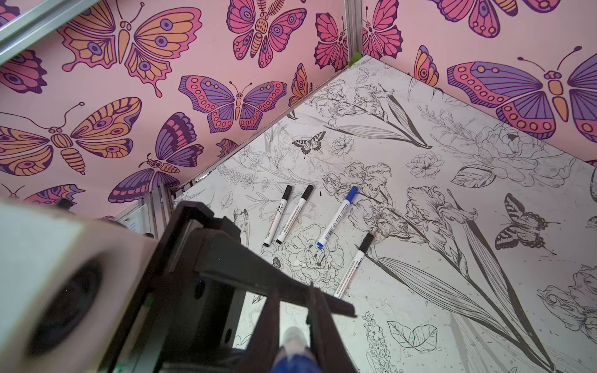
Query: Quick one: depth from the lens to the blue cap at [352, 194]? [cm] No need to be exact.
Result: It's 43 cm away.
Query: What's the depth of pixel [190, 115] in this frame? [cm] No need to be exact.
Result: 56 cm.
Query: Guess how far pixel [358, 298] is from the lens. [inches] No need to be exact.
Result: Depth: 14 in.
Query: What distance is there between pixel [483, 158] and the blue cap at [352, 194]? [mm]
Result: That's roughly 249 mm.
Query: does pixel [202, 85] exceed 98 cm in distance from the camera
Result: No.
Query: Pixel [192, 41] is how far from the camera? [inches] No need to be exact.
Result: The depth is 18 in.
